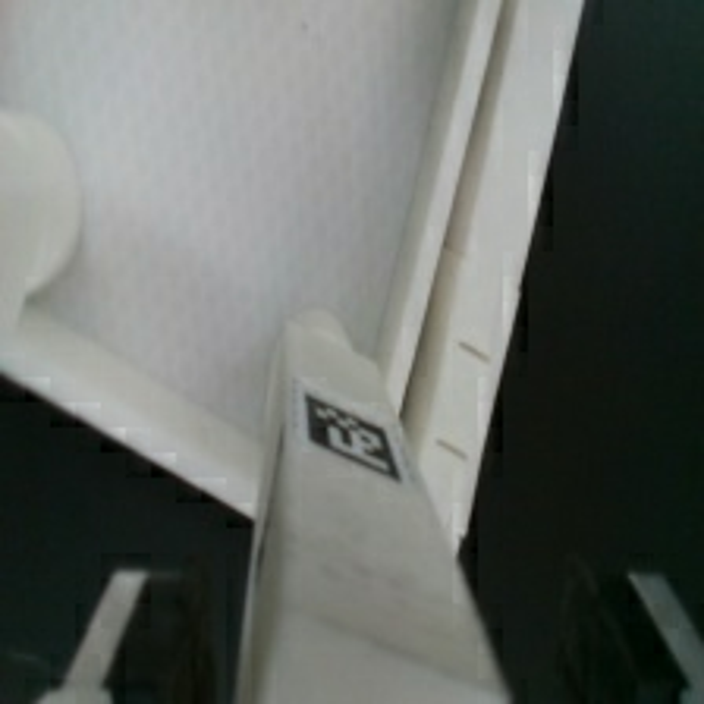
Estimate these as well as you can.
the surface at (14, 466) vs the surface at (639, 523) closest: surface at (14, 466)
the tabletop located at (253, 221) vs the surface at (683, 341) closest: tabletop located at (253, 221)
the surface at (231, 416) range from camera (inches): 7.2
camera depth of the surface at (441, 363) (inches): 6.3
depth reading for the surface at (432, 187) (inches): 6.3
